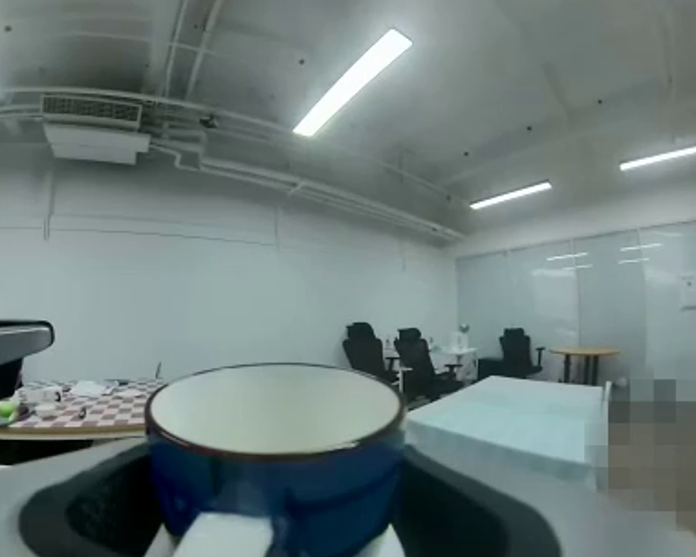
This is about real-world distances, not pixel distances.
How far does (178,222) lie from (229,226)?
632 mm

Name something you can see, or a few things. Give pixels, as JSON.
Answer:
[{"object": "blue cup", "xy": [273, 464]}]

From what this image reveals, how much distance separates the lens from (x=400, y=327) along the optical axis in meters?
4.94

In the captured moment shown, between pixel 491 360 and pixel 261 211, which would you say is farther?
pixel 491 360

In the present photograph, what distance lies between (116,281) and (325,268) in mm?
2744

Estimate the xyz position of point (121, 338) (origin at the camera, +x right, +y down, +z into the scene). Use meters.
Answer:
(-2.329, 0.600, 2.207)

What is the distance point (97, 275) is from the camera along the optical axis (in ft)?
6.95

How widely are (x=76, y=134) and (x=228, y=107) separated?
1.79 metres

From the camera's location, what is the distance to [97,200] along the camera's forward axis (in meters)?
2.18

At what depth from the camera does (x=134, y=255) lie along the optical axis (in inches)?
94.37

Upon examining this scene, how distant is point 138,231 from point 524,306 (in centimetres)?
609.4

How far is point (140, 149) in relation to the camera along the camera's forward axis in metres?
2.13

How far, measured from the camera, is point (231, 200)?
10.575 ft

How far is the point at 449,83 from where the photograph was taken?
3021mm

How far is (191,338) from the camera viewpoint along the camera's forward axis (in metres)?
2.71

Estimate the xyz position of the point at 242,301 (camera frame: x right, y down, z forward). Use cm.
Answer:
(-126.6, 27.0, 316.4)

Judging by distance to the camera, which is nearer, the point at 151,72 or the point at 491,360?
the point at 151,72
